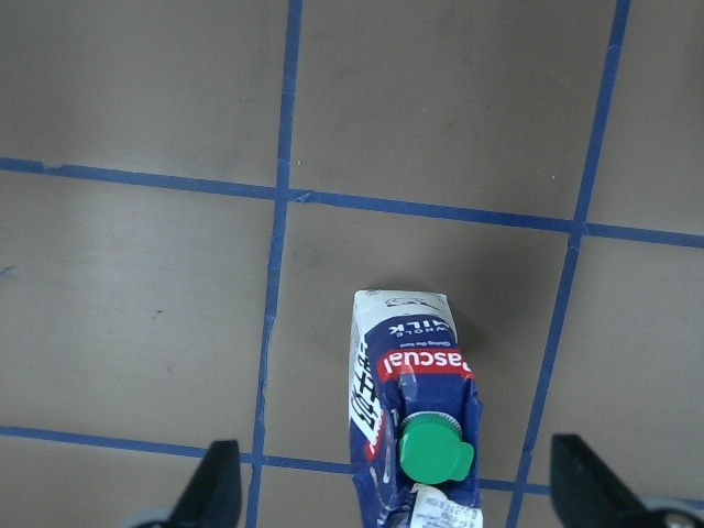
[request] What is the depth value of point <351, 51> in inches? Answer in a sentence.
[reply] Point <351, 51> sits about 14.3 inches away.
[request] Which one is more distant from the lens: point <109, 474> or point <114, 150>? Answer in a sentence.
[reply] Point <109, 474> is deeper.
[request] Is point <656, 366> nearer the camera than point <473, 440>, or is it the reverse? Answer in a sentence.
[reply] The closer one is point <473, 440>.
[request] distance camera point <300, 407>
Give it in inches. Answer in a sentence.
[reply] I'd say 17.1 inches.
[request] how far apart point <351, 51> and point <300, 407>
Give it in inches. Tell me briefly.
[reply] Just about 11.2 inches.
